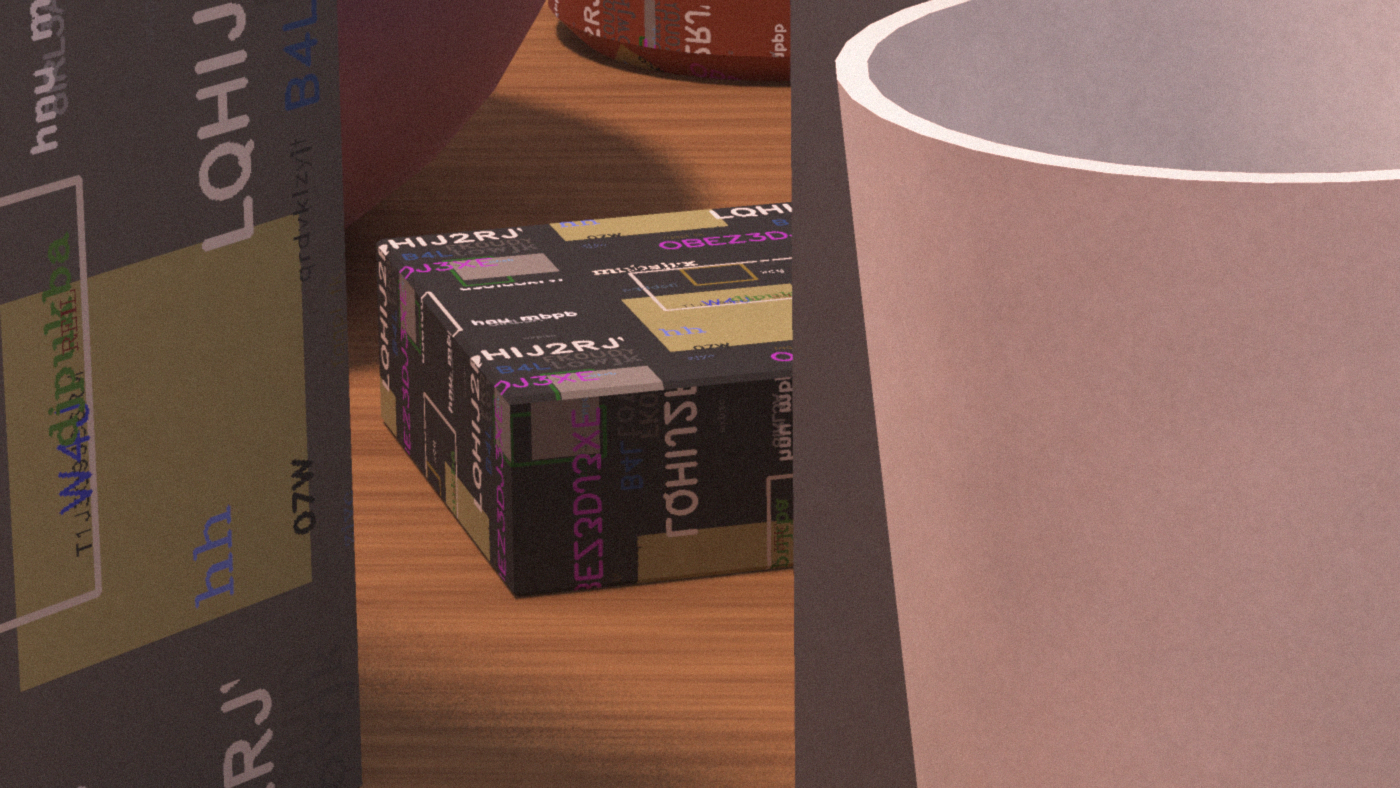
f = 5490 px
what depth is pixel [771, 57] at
around 0.955 m
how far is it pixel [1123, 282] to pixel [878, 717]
around 0.128 m
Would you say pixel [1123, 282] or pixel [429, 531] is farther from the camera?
pixel [429, 531]
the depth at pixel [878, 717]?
around 0.607 m
